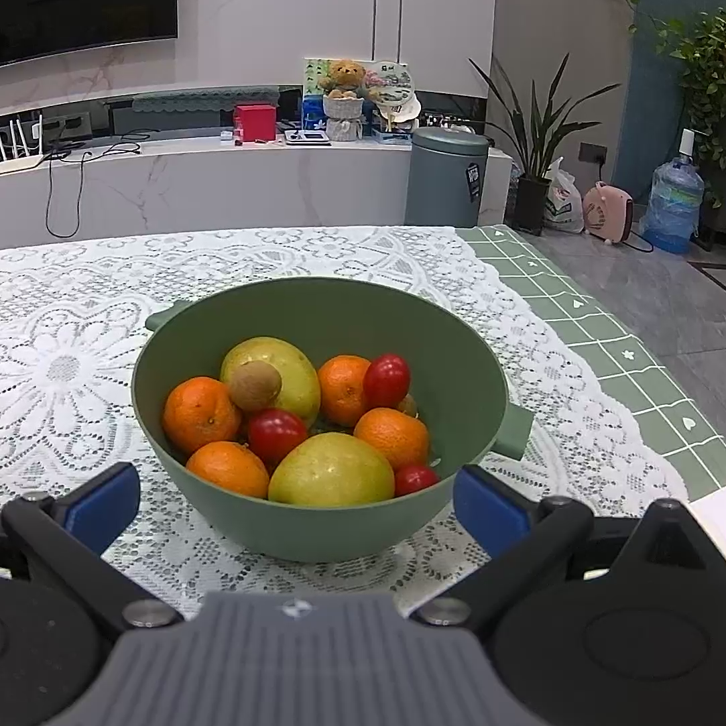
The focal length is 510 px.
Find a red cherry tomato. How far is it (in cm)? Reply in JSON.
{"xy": [385, 383], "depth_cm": 29.5}
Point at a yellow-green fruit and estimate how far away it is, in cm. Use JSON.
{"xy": [333, 467], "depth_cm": 23.0}
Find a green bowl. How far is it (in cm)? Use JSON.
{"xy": [326, 316], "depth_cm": 34.4}
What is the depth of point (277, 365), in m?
0.295
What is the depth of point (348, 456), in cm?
23.5
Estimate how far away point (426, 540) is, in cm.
26.2
